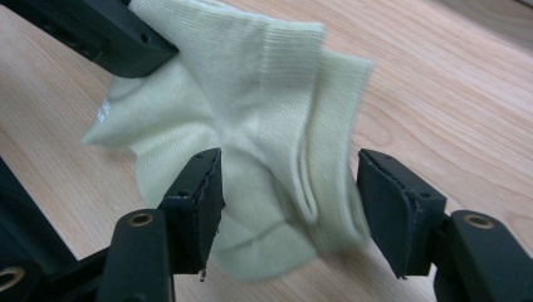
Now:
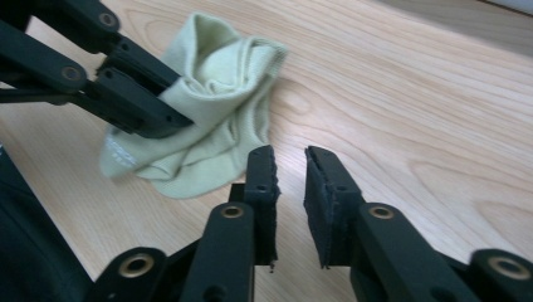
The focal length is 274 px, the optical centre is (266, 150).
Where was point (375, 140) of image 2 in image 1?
[466, 185]
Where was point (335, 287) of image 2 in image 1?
out of view
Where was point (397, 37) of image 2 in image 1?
[486, 62]
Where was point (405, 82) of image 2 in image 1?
[497, 118]
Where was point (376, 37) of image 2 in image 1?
[462, 59]
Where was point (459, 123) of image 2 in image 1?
out of view
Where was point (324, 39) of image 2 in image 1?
[402, 55]
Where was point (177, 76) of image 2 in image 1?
moved
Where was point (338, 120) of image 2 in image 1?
[424, 156]
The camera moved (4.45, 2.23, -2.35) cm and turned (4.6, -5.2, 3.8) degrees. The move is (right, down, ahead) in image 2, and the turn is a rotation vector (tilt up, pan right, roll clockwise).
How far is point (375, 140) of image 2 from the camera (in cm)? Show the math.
In image 1: (466, 185)
Lens distortion: small
Corrected for the turn = (466, 185) rotated by (-4.6, 5.2, -3.8) degrees = (513, 196)
Disparity in x = 513 - 375 = 138 px
Pixels from centre = 513 - 266 = 247 px
Depth = (focal length · move right - pixels from centre · move ahead) / disparity = (274 · 4.45 - 247 · (-2.35)) / 138 = (1219.3 - (-580.45)) / 138 = 1799.75 / 138 = 13.0 cm
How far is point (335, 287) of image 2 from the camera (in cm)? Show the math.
In image 1: out of view, so can't triangulate
Depth ≈ 10.8 cm
